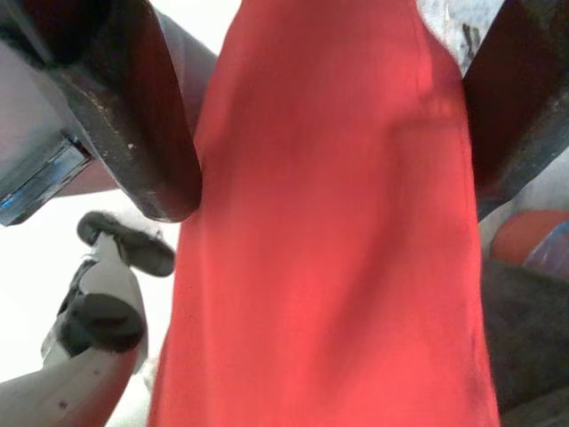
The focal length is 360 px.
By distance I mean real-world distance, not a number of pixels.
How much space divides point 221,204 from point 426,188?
4.8cm

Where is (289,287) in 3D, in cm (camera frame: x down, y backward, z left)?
(1.7, -8.0, 0.0)

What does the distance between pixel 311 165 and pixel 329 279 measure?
28 millimetres

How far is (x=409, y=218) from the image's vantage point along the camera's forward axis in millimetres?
76

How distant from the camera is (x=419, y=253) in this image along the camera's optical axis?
0.074 m

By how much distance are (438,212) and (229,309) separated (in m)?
0.051

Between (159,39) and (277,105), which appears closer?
(159,39)

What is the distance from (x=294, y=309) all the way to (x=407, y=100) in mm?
54

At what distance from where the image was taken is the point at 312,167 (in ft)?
0.286

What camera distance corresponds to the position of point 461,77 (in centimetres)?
8.5

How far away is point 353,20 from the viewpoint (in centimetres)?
9.3

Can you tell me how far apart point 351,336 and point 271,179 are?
40 millimetres

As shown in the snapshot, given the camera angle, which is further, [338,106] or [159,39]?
[338,106]

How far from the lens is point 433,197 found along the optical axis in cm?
7.6

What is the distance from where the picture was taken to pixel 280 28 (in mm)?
97

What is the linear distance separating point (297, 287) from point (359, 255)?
1.5 centimetres

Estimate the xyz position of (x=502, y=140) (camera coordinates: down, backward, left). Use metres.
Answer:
(-0.014, -0.070, -0.042)

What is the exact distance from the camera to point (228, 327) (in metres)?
0.084

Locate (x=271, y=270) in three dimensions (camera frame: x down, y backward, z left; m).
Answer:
(0.013, -0.083, 0.004)

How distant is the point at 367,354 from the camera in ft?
0.243

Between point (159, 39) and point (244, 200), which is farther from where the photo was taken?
point (244, 200)
